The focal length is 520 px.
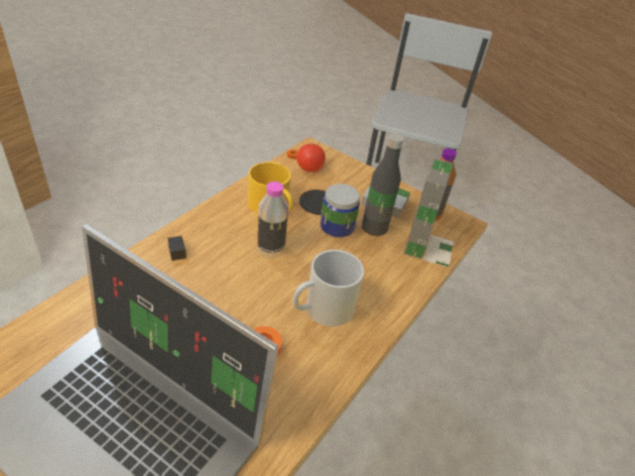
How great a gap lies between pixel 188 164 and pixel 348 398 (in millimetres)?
2267

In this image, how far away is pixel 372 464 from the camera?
5.688ft

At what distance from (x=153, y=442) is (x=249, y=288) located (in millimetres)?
334

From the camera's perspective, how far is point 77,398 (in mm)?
776

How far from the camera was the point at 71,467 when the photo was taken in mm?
703

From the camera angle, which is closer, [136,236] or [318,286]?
[318,286]

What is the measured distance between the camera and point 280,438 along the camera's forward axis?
2.548ft

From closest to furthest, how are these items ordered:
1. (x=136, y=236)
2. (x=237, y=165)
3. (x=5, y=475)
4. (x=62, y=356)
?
(x=5, y=475) → (x=62, y=356) → (x=136, y=236) → (x=237, y=165)

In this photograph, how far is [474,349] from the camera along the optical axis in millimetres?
2135

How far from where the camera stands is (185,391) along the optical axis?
80.0 centimetres

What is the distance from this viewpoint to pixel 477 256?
2.562 m

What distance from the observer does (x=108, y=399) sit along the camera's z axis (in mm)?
781

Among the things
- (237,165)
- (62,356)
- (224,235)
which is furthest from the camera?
(237,165)

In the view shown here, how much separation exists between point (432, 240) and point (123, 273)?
667 mm

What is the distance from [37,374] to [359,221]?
687mm

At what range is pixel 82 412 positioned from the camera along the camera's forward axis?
76.1 cm

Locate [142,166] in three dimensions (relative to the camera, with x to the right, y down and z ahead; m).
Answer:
(-0.941, -0.386, 2.812)

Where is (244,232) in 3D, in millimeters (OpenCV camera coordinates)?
(-154, -12, 1104)

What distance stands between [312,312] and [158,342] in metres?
0.282

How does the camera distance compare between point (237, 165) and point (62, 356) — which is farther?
point (237, 165)

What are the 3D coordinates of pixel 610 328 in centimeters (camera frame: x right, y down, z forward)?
(128.9, 39.9, 230.1)

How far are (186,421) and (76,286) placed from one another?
1.164 feet
